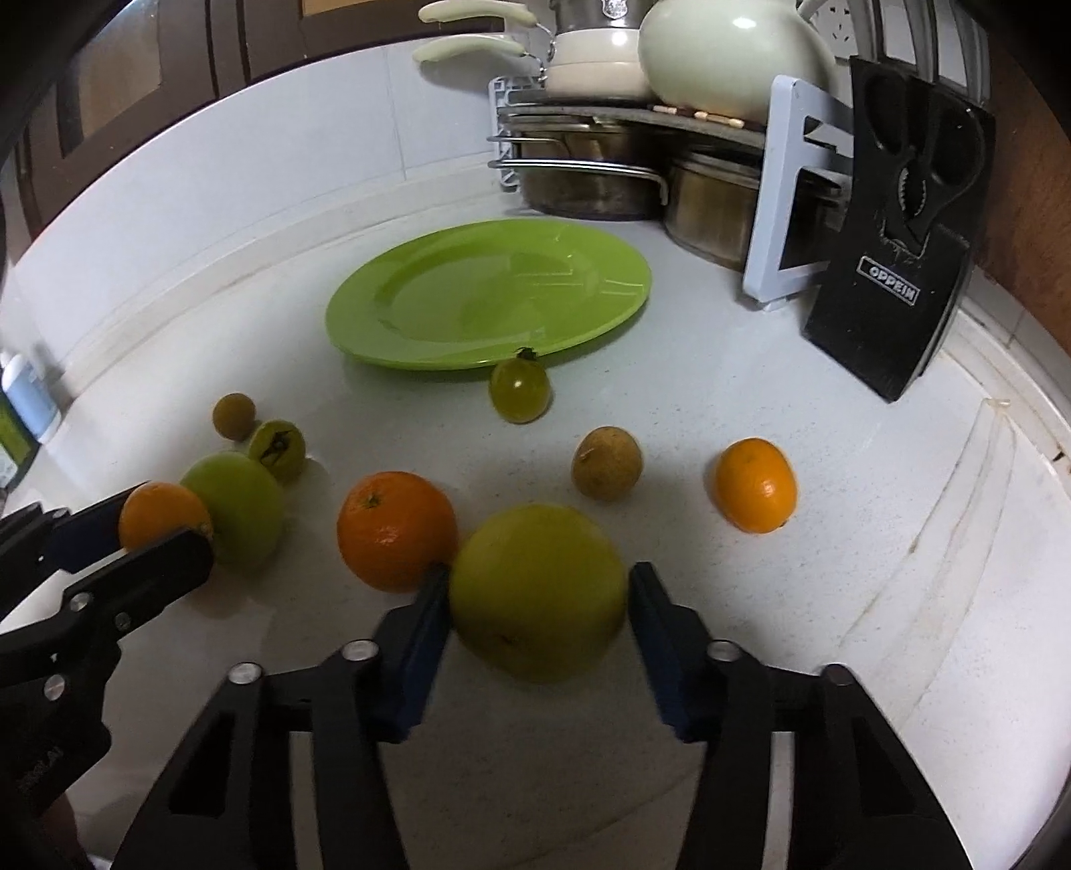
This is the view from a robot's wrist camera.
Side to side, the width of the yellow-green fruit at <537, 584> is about 0.046 meters.
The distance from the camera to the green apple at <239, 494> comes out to 0.122 meters.
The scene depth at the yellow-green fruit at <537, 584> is 0.094 meters.
